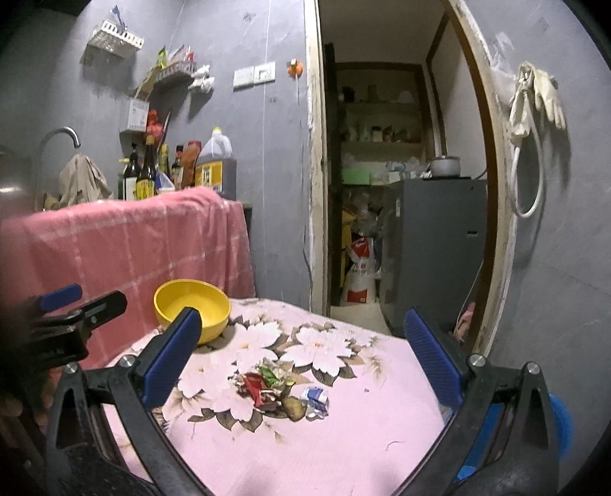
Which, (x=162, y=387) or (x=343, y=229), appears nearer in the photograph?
(x=162, y=387)

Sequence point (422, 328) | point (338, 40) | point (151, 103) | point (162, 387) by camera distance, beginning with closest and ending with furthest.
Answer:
1. point (162, 387)
2. point (422, 328)
3. point (151, 103)
4. point (338, 40)

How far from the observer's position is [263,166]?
768 mm

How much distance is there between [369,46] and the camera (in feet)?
4.625

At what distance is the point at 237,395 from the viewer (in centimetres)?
26.0

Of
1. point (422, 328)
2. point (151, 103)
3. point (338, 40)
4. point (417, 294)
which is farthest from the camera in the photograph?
point (338, 40)

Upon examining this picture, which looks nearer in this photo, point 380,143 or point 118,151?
point 118,151

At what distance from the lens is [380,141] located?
5.984ft

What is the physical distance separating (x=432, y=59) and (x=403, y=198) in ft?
4.965

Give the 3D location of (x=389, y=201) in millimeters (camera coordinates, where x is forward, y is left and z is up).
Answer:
(1308, -491, 268)

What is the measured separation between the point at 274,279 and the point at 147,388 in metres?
0.779

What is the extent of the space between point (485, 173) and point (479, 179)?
0.260 ft

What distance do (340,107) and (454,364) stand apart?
85.99 inches

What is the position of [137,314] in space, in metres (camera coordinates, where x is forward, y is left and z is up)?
(0.327, 0.293, -0.120)

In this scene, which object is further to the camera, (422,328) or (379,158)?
(379,158)

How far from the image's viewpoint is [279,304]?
0.490m

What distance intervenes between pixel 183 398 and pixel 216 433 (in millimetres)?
72

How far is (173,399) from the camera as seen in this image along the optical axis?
21.8cm

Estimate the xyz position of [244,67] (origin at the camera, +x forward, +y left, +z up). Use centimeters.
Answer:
(70.3, 23.3, 70.4)

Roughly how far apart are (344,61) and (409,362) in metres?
2.370

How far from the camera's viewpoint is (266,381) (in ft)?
0.880

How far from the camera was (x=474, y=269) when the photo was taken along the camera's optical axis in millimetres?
1006

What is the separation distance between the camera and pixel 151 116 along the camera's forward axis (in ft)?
2.445
